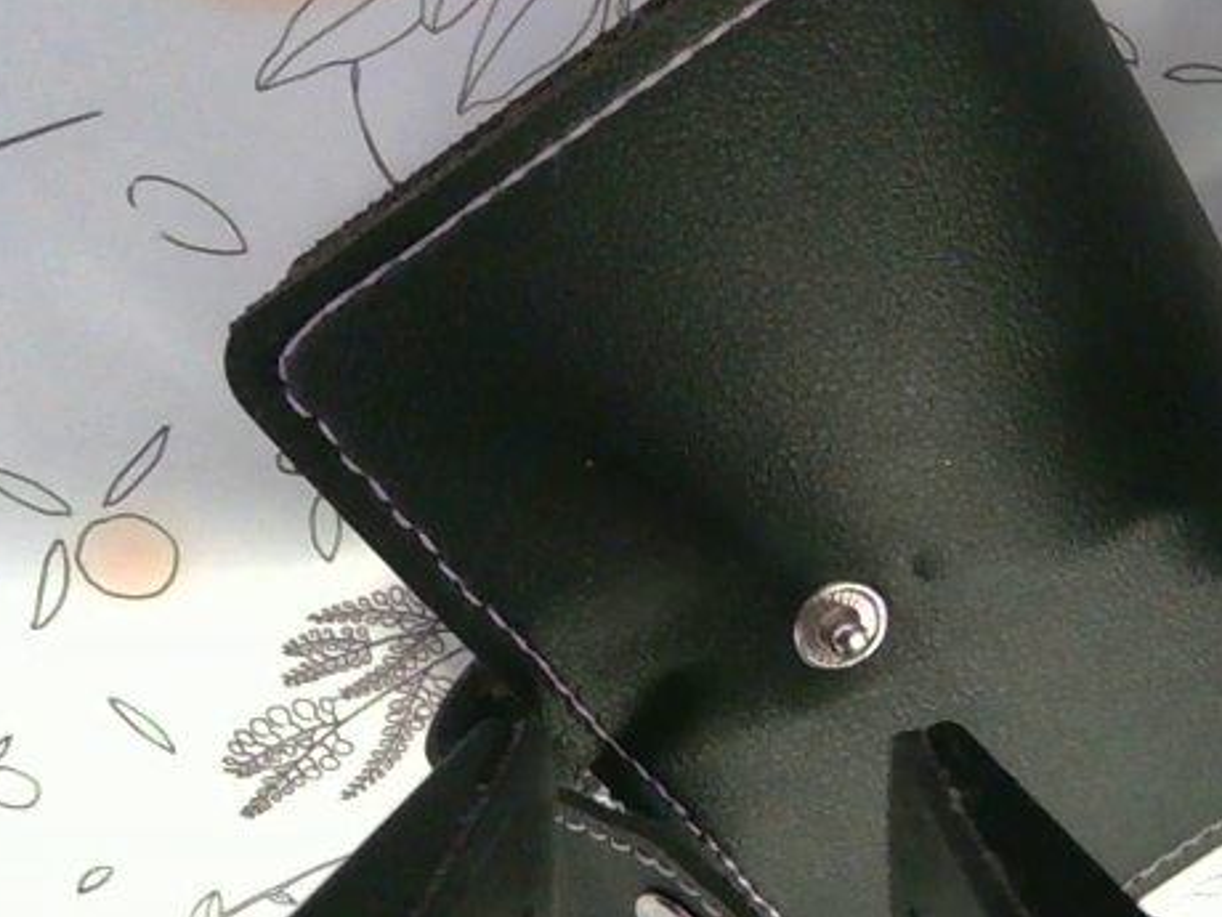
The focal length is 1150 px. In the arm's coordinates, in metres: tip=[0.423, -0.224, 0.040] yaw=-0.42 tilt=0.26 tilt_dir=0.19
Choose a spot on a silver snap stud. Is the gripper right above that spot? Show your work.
Silver snap stud: pixel (846, 610)
Going straight down, the gripper lands at: (711, 733)
Gap right in the picture ≈ 0.012 m
Gap up in the picture ≈ 0.010 m
Picture right, in the arm's axes = (cos(yaw), sin(yaw)) = (cos(-0.42), sin(-0.42)) = (0.913, -0.408)
Picture up, in the arm's axes = (-sin(yaw), cos(yaw)) = (0.408, 0.913)
Move = gap right × picture right + gap up × picture up = 0.012 × (0.913, -0.408) + 0.010 × (0.408, 0.913) = (0.015, 0.004) m
Target = tip + move = (0.423, -0.224) + (0.015, 0.004) = (0.438, -0.220) m
Distance to move = √(0.015² + 0.004²) = 0.016 m
Lined up (within 0.02 m)? 0.016 < 0.02, so yes
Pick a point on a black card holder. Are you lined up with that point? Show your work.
Black card holder: pixel (790, 328)
Going straight down, the gripper lands at: (711, 733)
Gap right in the picture ≈ 0.007 m
Gap up in the picture ≈ 0.037 m
Picture right, in the arm's axes = (cos(yaw), sin(yaw)) = (cos(-0.42), sin(-0.42)) = (0.913, -0.408)
Picture up, in the arm's axes = (-sin(yaw), cos(yaw)) = (0.408, 0.913)
Move = gap right × picture right + gap up × picture up = 0.007 × (0.913, -0.408) + 0.037 × (0.408, 0.913) = (0.021, 0.031) m
Target = tip + move = (0.423, -0.224) + (0.021, 0.031) = (0.444, -0.193) m
Distance to move = √(0.021² + 0.031²) = 0.037 m
Lined up (within 0.02 m)? 0.037 ≥ 0.02, so no
